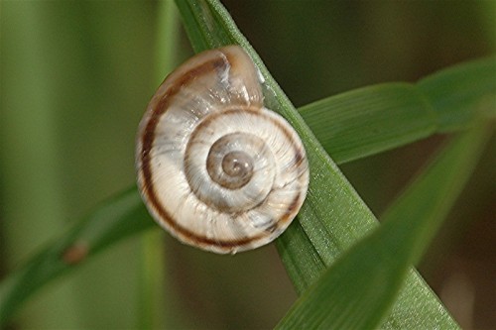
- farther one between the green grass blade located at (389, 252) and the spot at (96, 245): spot at (96, 245)
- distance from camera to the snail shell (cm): 8.5
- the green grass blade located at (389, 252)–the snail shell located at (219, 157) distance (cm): 2.3
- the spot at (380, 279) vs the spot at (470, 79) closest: spot at (380, 279)
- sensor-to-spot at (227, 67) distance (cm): 8.4
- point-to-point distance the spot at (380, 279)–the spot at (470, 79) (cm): 2.7
